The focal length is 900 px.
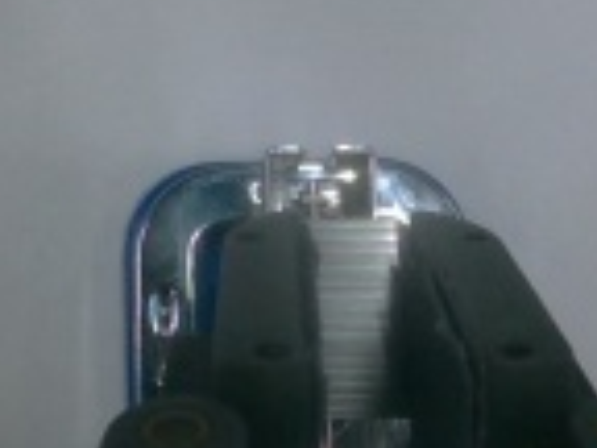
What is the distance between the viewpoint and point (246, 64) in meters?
0.16

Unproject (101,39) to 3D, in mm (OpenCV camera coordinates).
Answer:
(-36, -34, 163)

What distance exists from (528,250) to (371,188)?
0.206ft

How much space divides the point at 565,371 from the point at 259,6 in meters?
0.11

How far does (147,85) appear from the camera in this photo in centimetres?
16.2

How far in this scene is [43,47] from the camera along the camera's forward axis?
0.16 m

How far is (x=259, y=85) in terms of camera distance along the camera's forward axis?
164mm

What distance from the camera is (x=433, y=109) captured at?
0.17 m

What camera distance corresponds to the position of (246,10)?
0.546 feet

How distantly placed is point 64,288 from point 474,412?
9.7 cm

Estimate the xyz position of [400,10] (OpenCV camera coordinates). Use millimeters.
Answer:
(19, -40, 169)

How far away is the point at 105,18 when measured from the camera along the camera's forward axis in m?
0.16

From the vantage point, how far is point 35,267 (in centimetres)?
15.4

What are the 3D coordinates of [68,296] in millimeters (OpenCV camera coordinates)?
(-40, 12, 154)

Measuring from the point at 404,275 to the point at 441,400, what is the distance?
19mm

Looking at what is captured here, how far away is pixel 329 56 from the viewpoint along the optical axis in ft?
0.55

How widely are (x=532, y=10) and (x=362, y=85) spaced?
1.42 inches
